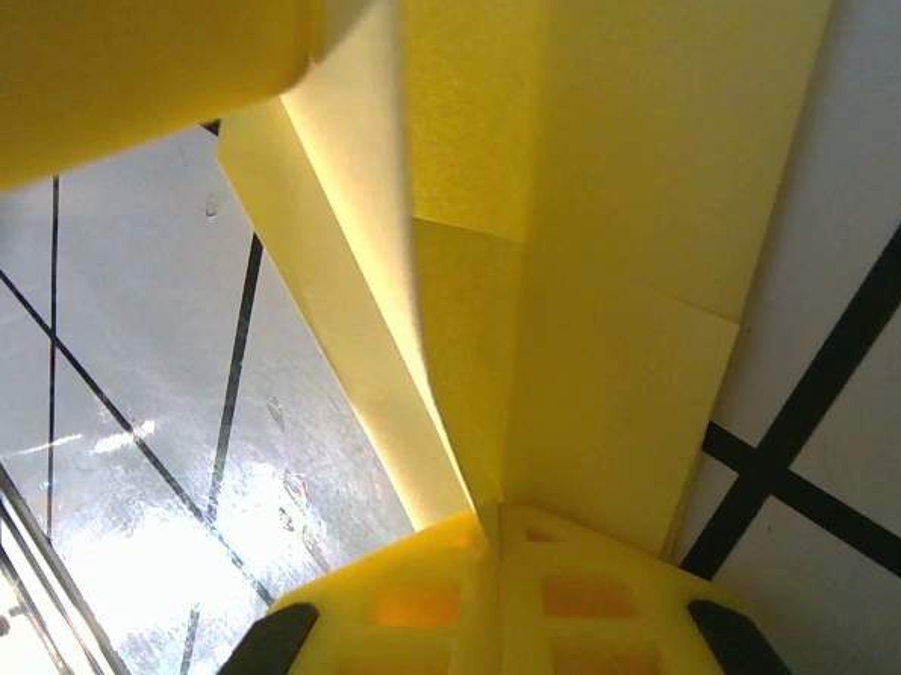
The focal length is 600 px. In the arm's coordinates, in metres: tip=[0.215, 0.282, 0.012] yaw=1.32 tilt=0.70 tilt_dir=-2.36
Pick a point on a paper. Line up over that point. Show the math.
Paper: at (606, 251)
Going straight down, the gripper lands at: (509, 530)
Error right in the image: about 0.017 m
Error up in the image: about 0.045 m
Image right, in the arm's axes = (cos(yaw), sin(yaw)) = (cos(1.32), sin(1.32)) = (0.248, 0.969)
Image up, in the arm's axes = (-sin(yaw), cos(yaw)) = (-0.969, 0.248)
Move = error right * image right + error up * image up = 0.017 * (0.248, 0.969) + 0.045 * (-0.969, 0.248) = (-0.039, 0.028) m
Target = tip + move = (0.215, 0.282) + (-0.039, 0.028) = (0.176, 0.310) m
Length of the move = sqrt((-0.039)^2 + 0.028^2) = 0.048 m
Lined up before the move (within 0.02 m)? 0.048 >= 0.02, so no
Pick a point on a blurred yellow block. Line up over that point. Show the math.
Blurred yellow block: at (153, 55)
Going straight down, the gripper lands at: (509, 530)
Error right in the image: about 0.005 m (measured parallel to the ground, though from here the point appears left of the landing spot)
Error up in the image: about 0.060 m
Image right, in the arm's axes = (cos(yaw), sin(yaw)) = (cos(1.32), sin(1.32)) = (0.248, 0.969)
Image up, in the arm's axes = (-sin(yaw), cos(yaw)) = (-0.969, 0.248)
Move = error right * image right + error up * image up = 0.005 * (0.248, 0.969) + 0.060 * (-0.969, 0.248) = (-0.057, 0.020) m
Target = tip + move = (0.215, 0.282) + (-0.057, 0.020) = (0.158, 0.302) m
Length of the move = sqrt((-0.057)^2 + 0.020^2) = 0.060 m
Lined up before the move (within 0.02 m)? 0.060 >= 0.02, so no
